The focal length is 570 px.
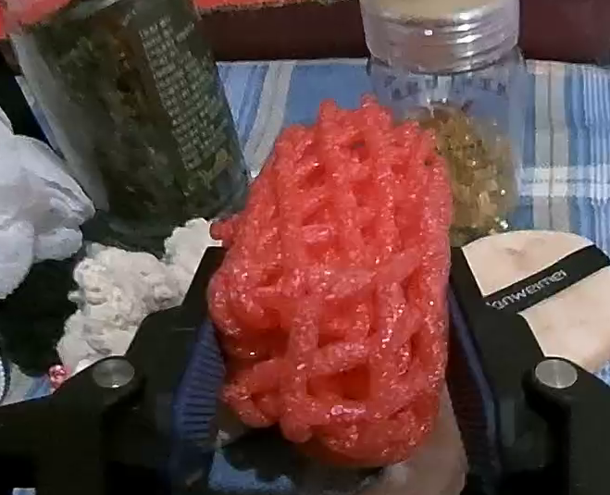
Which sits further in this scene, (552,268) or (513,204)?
(513,204)

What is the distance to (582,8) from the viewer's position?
0.191m

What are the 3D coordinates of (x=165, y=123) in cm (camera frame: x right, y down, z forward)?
(-4.0, -3.4, 15.6)

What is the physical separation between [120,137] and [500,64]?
10.5 centimetres

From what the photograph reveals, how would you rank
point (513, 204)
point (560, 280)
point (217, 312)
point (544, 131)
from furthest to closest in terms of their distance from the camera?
point (544, 131), point (513, 204), point (560, 280), point (217, 312)

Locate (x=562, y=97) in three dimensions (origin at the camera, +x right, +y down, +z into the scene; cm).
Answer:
(10.0, -5.5, 20.0)

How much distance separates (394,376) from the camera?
0.083 metres

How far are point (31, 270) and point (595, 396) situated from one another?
0.507 ft

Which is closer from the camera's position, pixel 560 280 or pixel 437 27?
pixel 437 27

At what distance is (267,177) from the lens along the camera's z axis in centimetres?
11.9

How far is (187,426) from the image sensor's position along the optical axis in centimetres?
8.0

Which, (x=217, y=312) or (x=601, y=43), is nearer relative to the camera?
(x=217, y=312)

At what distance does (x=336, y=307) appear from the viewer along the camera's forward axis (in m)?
0.088

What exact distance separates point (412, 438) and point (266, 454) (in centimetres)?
6.1

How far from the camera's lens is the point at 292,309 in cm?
8.8

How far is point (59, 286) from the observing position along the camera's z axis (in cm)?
16.1

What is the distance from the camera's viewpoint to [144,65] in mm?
142

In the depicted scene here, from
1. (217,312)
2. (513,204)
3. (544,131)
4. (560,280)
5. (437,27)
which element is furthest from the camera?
(544,131)

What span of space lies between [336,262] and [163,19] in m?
0.088

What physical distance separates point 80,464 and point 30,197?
0.364 ft

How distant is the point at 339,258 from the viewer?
3.72 inches

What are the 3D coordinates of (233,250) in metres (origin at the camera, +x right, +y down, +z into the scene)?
(-0.013, 0.001, 0.102)
